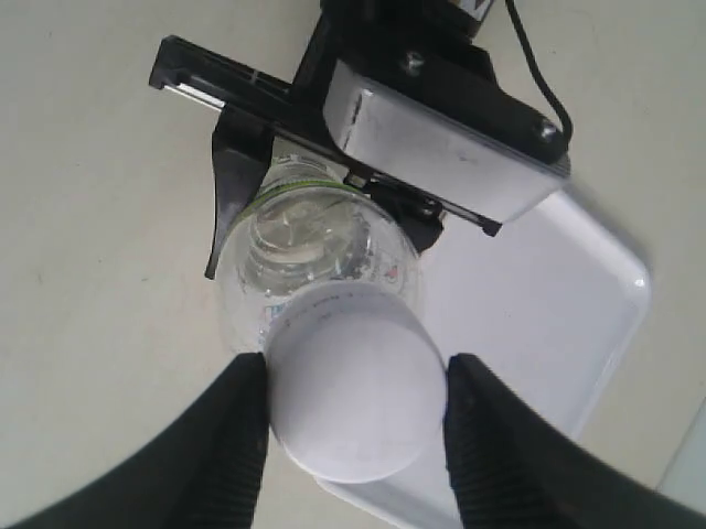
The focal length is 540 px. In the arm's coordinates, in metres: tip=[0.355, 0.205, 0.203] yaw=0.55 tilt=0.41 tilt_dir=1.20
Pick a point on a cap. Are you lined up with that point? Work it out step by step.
Cap: pixel (353, 402)
Where the gripper would land: (226, 257)
Gap right in the picture ≈ -0.010 m (measured parallel to the ground, though from here the point appears right of the landing spot)
Gap up in the picture ≈ 0.008 m (measured parallel to the ground, though from here the point appears below the landing spot)
Picture right, in the arm's axes = (cos(yaw), sin(yaw)) = (cos(0.55), sin(0.55)) = (0.853, 0.523)
Picture up, in the arm's axes = (-sin(yaw), cos(yaw)) = (-0.523, 0.853)
Move = gap right × picture right + gap up × picture up = -0.010 × (0.853, 0.523) + 0.008 × (-0.523, 0.853) = (-0.013, 0.002) m
Target = tip + move = (0.355, 0.205) + (-0.013, 0.002) = (0.342, 0.207) m
Length of the move = √((-0.013)² + 0.002²) = 0.013 m
Lined up (within 0.02 m)? 0.013 < 0.02, so yes
